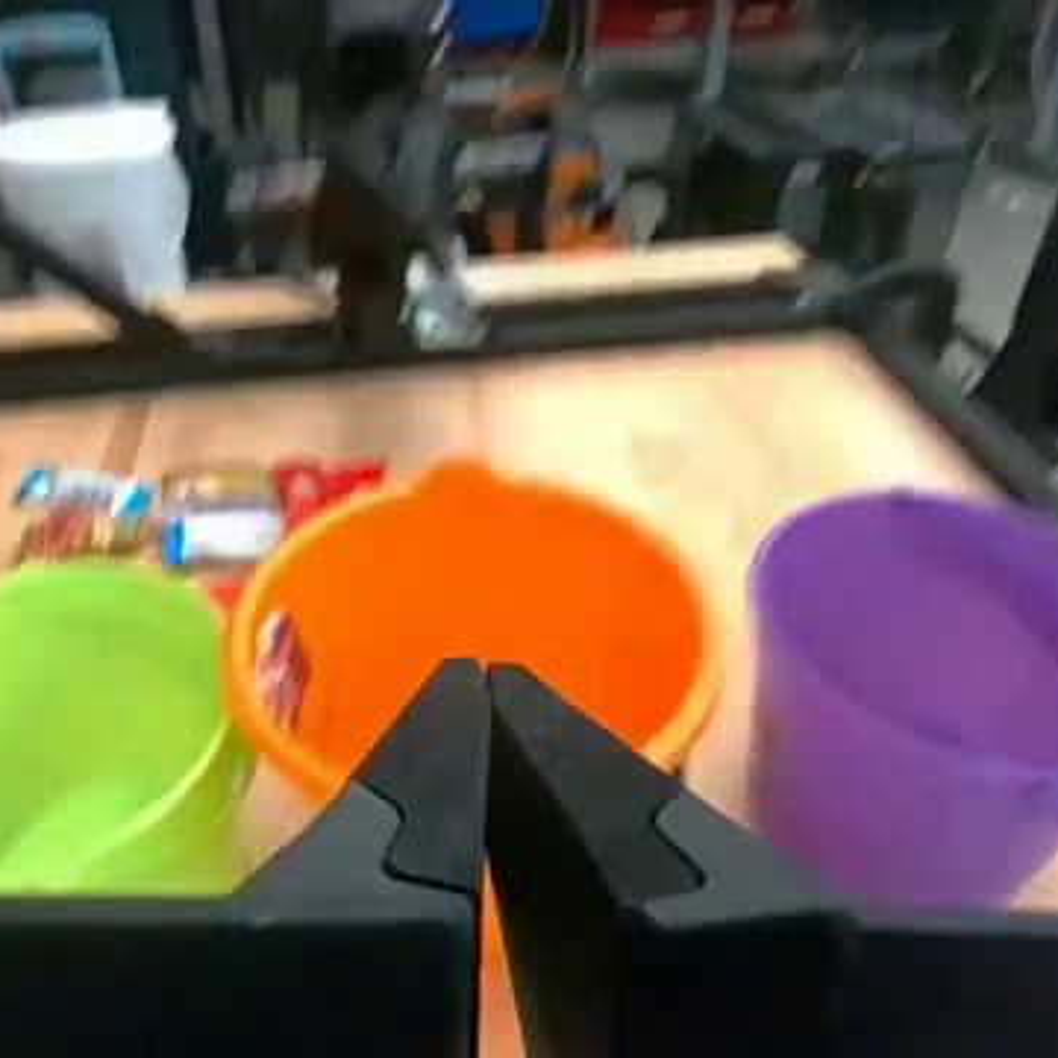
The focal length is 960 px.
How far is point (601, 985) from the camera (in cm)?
6.4
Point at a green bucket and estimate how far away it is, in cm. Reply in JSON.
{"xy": [33, 762], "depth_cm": 41.4}
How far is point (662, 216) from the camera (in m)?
2.38
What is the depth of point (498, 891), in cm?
9.2
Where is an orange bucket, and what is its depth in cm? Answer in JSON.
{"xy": [486, 568], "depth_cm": 39.8}
